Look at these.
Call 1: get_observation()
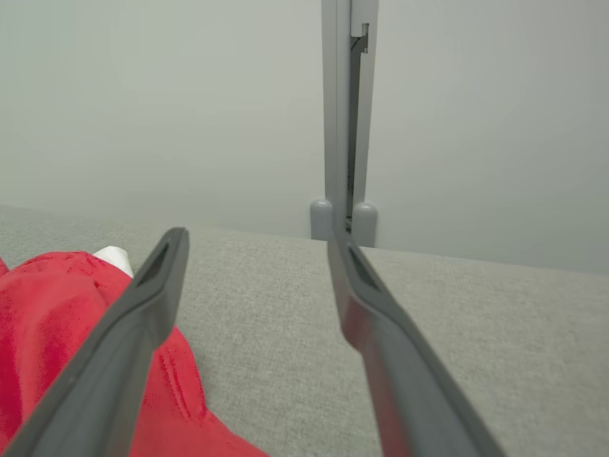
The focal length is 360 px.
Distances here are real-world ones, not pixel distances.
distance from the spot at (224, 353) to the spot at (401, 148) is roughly 40 cm
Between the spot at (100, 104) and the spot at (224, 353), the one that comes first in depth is the spot at (224, 353).
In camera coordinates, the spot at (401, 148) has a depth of 51 cm.
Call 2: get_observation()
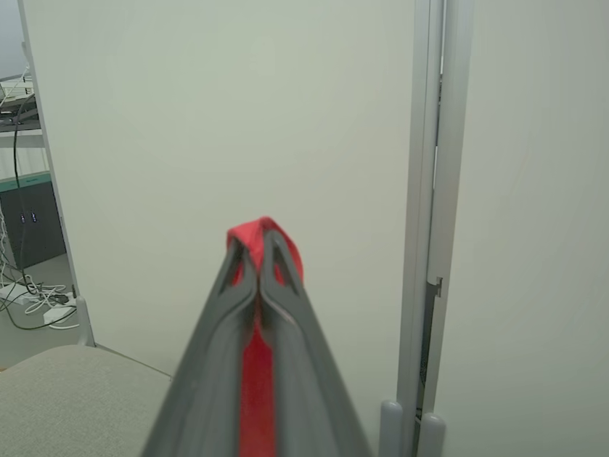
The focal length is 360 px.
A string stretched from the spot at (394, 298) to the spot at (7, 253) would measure 206 cm.
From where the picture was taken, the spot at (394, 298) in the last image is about 62 cm away.
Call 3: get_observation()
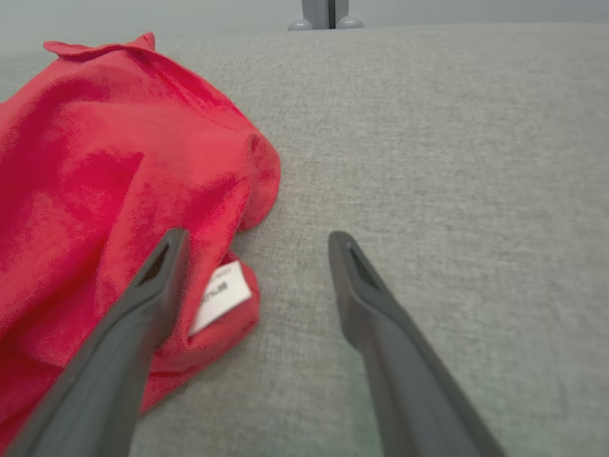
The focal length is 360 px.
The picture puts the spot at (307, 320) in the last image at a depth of 11 cm.
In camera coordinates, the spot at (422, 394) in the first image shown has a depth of 6 cm.
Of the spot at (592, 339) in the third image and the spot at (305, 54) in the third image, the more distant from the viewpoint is the spot at (305, 54) in the third image.
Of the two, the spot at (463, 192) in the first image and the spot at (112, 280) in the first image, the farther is the spot at (463, 192) in the first image.
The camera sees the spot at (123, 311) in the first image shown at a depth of 7 cm.
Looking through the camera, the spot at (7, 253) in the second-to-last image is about 172 cm away.
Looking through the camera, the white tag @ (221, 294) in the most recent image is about 9 cm away.
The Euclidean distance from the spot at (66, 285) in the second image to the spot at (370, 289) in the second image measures 161 cm.
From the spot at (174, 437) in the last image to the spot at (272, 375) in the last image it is 3 cm.
